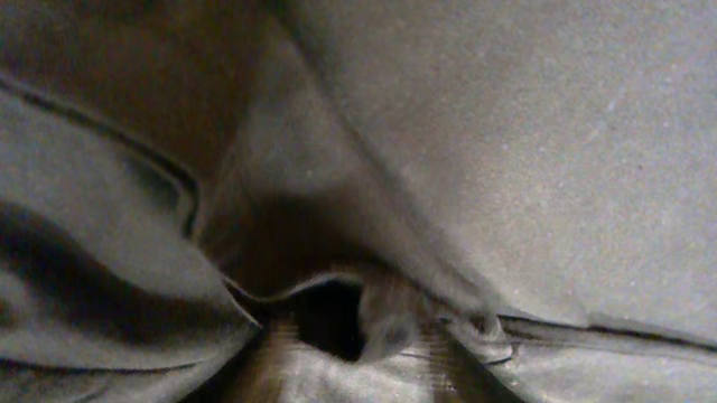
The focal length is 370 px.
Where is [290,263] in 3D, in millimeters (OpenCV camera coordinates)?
(-20, 18, 106)

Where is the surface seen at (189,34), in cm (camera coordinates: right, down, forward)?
(-3.7, -3.7, 7.9)

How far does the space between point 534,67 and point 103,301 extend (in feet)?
0.45

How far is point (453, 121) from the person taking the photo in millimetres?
105

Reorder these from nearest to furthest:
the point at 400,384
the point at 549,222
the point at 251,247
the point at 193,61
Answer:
the point at 193,61 < the point at 251,247 < the point at 549,222 < the point at 400,384

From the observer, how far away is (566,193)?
0.12 metres

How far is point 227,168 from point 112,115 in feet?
0.09

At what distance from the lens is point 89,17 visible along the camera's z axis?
0.248 ft

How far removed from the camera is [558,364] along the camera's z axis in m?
0.15

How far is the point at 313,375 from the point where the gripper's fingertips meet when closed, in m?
0.06

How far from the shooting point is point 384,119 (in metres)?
0.10

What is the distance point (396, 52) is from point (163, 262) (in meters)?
0.09

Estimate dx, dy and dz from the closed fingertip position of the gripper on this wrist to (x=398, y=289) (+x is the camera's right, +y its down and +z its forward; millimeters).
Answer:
(14, -5, 24)

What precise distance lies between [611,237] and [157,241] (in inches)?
6.16

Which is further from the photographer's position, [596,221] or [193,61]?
[596,221]

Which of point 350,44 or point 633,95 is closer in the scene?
point 350,44

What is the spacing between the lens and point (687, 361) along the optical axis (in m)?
0.19

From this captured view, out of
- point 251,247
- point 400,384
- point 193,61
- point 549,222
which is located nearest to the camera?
point 193,61

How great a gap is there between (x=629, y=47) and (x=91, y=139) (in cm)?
14.3

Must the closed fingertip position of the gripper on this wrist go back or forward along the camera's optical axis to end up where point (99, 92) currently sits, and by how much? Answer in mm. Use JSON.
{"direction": "back", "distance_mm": 17}

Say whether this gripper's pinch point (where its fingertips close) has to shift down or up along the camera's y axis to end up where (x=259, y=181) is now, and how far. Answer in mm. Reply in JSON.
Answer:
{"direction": "up", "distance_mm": 39}

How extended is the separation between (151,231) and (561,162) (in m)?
0.12

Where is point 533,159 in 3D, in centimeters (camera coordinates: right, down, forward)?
(5.6, -1.4, 11.6)

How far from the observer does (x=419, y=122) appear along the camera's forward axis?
0.10 metres

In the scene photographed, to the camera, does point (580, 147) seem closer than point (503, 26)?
No

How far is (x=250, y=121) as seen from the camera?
89 millimetres

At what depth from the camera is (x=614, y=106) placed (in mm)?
112
